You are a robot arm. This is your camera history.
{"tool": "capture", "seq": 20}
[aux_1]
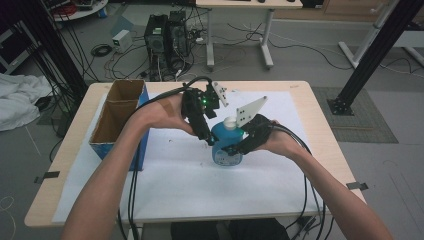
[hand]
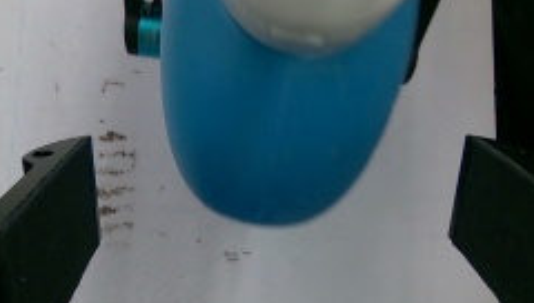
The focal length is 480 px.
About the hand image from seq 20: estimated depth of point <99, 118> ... 29.3 centimetres.
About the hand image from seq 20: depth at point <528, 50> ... 41.5 centimetres.
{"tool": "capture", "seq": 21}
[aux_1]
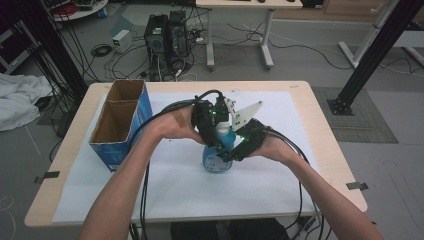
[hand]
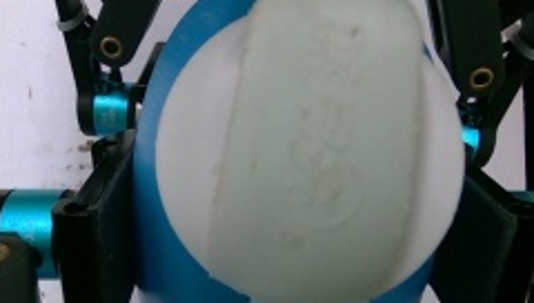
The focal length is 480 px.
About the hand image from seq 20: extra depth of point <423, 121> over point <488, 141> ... 20.7 centimetres.
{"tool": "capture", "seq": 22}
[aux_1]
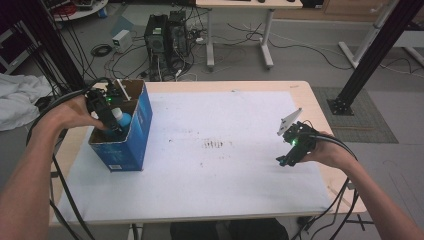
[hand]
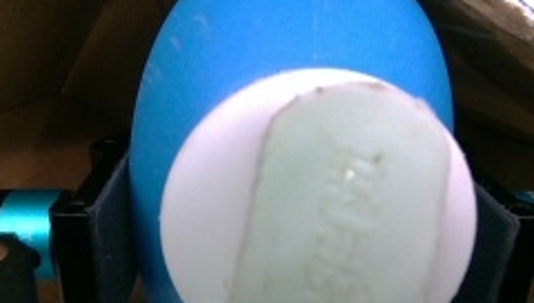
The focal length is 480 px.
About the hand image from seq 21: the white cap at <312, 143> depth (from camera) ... 6.3 centimetres.
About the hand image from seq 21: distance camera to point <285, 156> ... 6.3 centimetres.
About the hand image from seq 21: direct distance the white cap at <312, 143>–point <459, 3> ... 7.9 centimetres.
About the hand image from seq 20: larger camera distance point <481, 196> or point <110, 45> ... Point <110, 45>.
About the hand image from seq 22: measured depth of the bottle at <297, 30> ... 6.8 centimetres.
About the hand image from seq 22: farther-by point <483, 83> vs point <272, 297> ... 5.0 centimetres.
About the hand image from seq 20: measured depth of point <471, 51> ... 31.2 centimetres.
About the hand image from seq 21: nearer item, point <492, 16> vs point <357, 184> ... Point <357, 184>.
